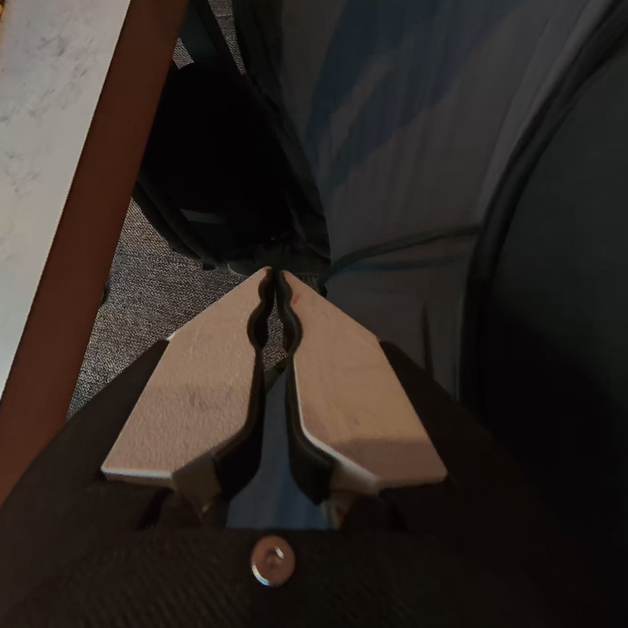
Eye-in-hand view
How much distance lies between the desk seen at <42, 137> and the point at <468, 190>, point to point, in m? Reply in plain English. Around 0.198m, point to point.
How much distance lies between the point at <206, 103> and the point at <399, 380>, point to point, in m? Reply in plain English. Around 0.567m, point to point.
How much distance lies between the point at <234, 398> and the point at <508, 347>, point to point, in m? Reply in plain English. Around 0.104m, point to point.
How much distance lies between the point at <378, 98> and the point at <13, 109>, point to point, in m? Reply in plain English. Around 0.191m, point to point.
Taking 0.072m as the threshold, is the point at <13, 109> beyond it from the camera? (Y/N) Y
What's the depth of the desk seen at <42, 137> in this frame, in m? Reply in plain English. The camera is 0.140m from the desk seen at <42, 137>.
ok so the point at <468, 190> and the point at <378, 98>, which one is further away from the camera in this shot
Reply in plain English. That's the point at <378, 98>.
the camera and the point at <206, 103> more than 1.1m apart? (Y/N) N
